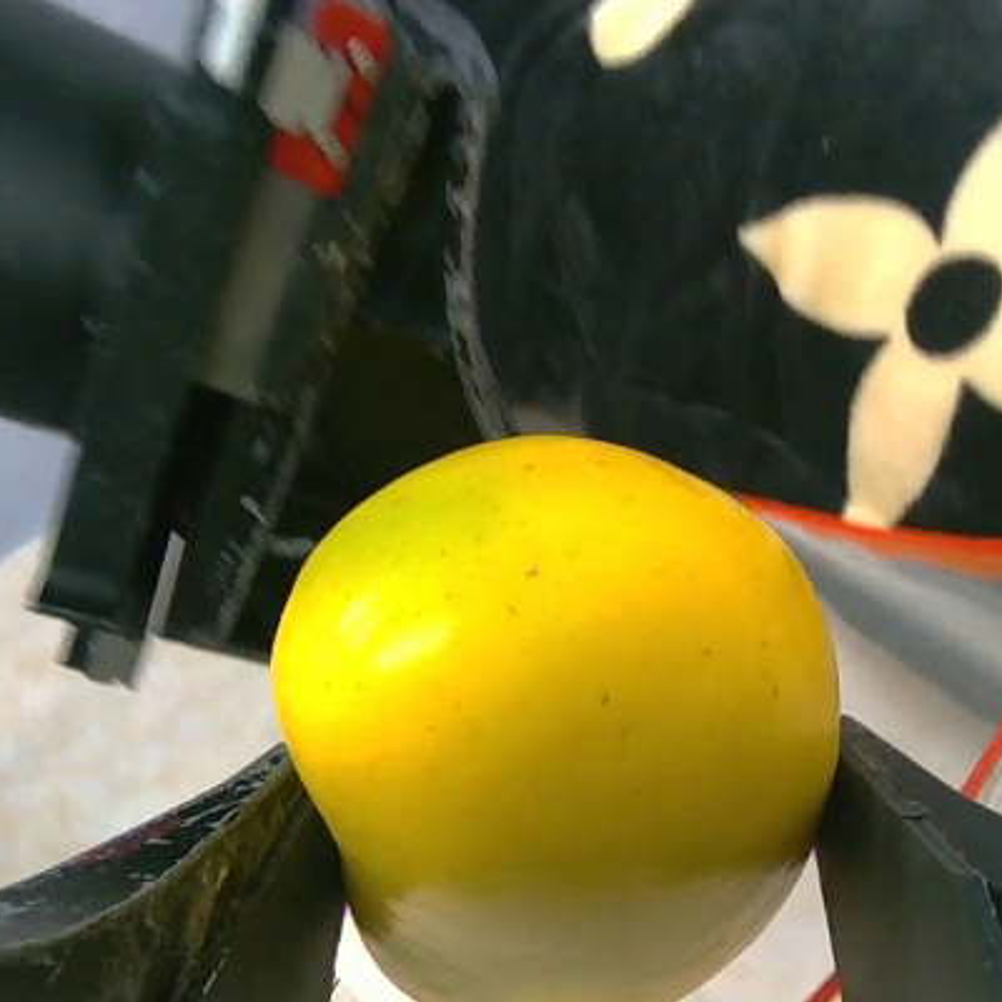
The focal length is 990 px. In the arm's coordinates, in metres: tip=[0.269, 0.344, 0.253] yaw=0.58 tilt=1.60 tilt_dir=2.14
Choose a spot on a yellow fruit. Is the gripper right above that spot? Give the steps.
Yellow fruit: pixel (557, 675)
Spot straight below the gripper: (596, 742)
Error right in the image ≈ 0.007 m (measured in the arm's xy plane; from this camera angle, the point appears left of the landing spot)
Error up in the image ≈ -0.027 m (measured in the arm's xy plane; from this camera angle, the point appears above the landing spot)
Image right, in the arm's axes = (cos(yaw), sin(yaw)) = (cos(0.58), sin(0.58)) = (0.836, 0.548)
Image up, in the arm's axes = (-sin(yaw), cos(yaw)) = (-0.548, 0.836)
Move = error right × image right + error up × image up = 0.007 × (0.836, 0.548) + (-0.027) × (-0.548, 0.836) = (0.021, -0.019) m
New position = tip + move = (0.269, 0.344) + (0.021, -0.019) = (0.290, 0.325) m
Distance to move = √(0.021² + (-0.019)²) = 0.028 m
Lined up (within 0.02 m)? 0.028 ≥ 0.02, so no
